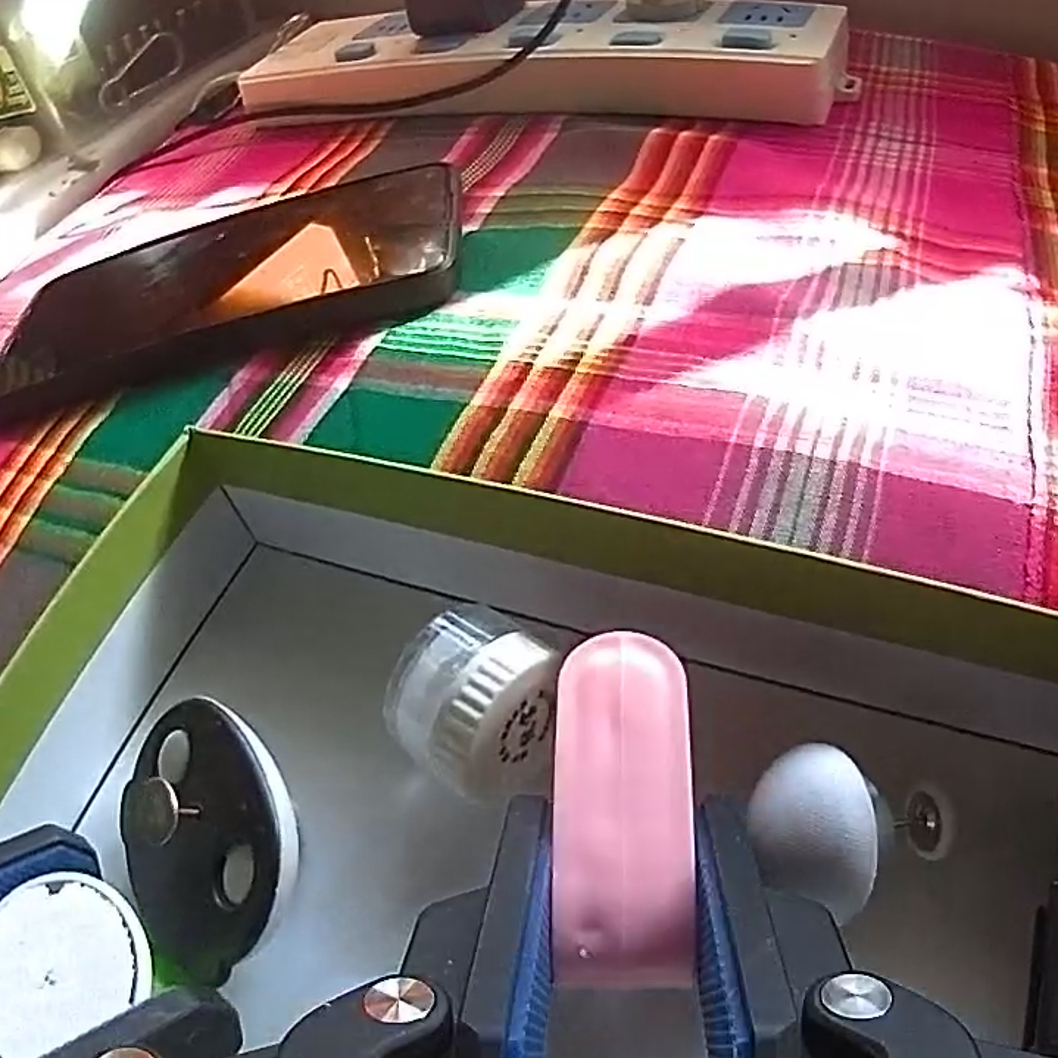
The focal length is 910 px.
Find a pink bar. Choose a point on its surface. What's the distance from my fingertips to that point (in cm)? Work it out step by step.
Where the fingertips would meet: pixel (620, 846), depth ≈ 12.9 cm
Pink bar: pixel (623, 736), depth ≈ 11.8 cm
Forward = object depth - fingertip depth = 11.8 - 12.9 = -1.1 cm
Right of the fingertips ≈ 0.0 cm
Down from the fingertips ≈ -1.8 cm
Straight-line distance = √(forward² + right² + down²) = √((-1.1)² + 0.0² + (-1.8)²) = 2.1 cm
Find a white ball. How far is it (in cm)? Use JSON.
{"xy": [820, 821], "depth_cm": 11.6}
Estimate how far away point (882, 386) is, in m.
0.20
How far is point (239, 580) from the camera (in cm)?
18.1
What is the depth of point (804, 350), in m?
0.20
